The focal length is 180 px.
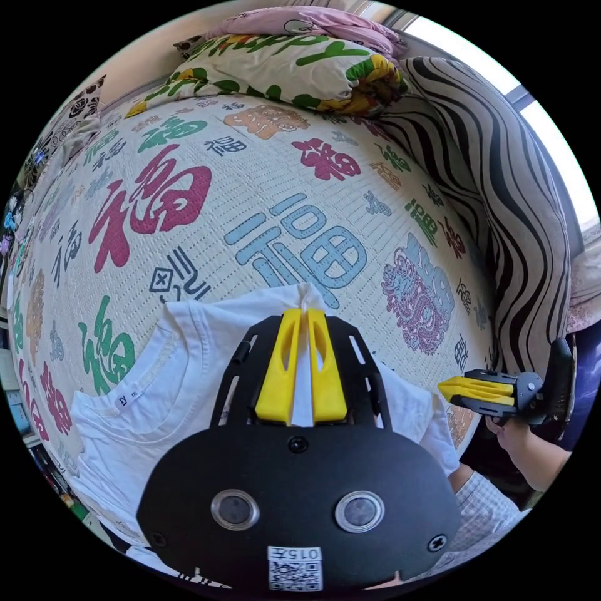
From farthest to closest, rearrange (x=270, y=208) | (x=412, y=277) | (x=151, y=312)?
1. (x=412, y=277)
2. (x=270, y=208)
3. (x=151, y=312)

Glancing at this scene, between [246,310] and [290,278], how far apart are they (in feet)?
0.21

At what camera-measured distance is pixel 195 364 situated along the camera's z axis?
6.44 inches

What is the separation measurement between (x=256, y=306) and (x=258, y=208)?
136 millimetres

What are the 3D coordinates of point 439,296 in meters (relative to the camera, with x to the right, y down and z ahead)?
(0.274, -0.022, 0.284)

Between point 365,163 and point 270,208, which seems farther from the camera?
point 365,163

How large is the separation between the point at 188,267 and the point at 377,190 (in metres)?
0.36

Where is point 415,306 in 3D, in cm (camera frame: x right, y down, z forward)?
(18.9, -0.2, 25.6)

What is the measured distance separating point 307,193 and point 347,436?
292mm

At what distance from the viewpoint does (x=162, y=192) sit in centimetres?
17.8

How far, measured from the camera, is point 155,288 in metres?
0.16

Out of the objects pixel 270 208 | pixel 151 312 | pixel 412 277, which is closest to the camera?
pixel 151 312

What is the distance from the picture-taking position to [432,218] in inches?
13.47

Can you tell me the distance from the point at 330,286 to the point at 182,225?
0.21 m

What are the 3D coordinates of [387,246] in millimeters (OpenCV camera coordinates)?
(143, -100, 261)

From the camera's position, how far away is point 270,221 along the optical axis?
0.21 metres

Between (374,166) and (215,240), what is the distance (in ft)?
1.28

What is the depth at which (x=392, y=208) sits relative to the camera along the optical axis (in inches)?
11.42

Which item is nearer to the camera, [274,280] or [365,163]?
[274,280]

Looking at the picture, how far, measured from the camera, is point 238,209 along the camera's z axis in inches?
8.05

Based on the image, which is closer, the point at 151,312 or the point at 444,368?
the point at 151,312

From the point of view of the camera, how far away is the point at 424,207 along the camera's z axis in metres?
0.34

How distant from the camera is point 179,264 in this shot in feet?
0.57
